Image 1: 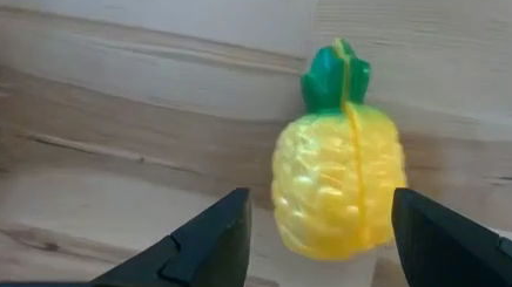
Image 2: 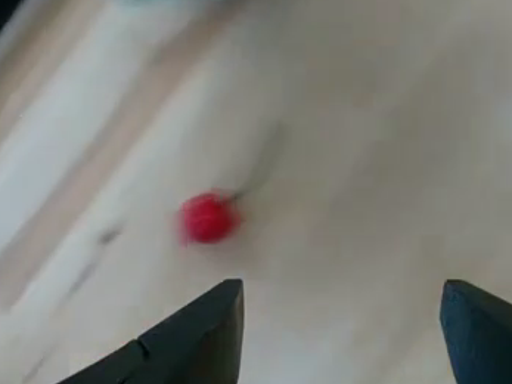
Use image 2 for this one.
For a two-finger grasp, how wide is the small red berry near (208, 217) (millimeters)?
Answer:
26 millimetres
